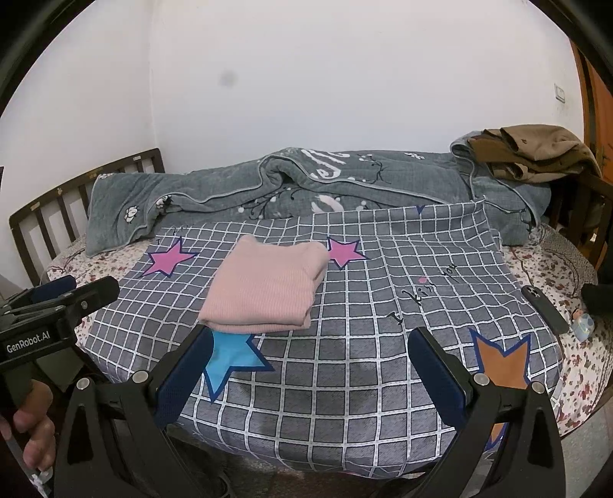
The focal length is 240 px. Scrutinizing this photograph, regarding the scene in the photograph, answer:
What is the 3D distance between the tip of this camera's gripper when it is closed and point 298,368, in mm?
200

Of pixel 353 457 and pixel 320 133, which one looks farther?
pixel 320 133

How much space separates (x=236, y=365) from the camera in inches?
12.05

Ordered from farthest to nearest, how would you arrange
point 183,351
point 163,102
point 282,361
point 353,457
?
point 163,102
point 282,361
point 353,457
point 183,351

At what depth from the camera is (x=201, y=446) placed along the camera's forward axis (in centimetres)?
27.2

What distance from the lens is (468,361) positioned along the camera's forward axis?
0.251 m

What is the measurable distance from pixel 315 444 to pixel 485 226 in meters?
0.636

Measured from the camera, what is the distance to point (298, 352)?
316mm

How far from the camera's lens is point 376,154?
80.4cm

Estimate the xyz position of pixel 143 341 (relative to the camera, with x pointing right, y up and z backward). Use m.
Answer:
(-0.319, -0.152, -0.347)

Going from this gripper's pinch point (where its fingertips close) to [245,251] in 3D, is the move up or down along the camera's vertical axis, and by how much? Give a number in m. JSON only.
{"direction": "up", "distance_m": 0.057}

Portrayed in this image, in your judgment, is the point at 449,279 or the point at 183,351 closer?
the point at 183,351

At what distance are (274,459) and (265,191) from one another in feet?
2.243

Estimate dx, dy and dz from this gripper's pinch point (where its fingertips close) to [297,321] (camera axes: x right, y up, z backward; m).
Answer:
(-0.019, -0.046, -0.187)

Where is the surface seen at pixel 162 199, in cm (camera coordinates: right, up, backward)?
(-50.7, 21.0, -67.1)

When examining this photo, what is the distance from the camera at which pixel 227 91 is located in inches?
34.29

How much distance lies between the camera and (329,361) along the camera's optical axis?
0.301 meters

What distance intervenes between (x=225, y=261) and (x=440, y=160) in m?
0.839

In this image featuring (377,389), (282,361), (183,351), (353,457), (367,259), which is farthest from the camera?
(367,259)

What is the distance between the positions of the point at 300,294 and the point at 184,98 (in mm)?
1253

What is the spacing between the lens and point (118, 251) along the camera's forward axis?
67.9 centimetres

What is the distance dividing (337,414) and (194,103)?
4.471 feet

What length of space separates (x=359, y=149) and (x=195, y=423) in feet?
3.442

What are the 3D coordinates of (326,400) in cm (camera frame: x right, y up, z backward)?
(2.0, -17.8, -26.4)

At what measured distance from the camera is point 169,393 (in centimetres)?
6.3

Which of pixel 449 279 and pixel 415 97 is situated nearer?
pixel 449 279

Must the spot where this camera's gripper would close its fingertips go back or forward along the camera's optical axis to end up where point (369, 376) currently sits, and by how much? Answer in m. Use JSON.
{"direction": "forward", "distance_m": 0.149}
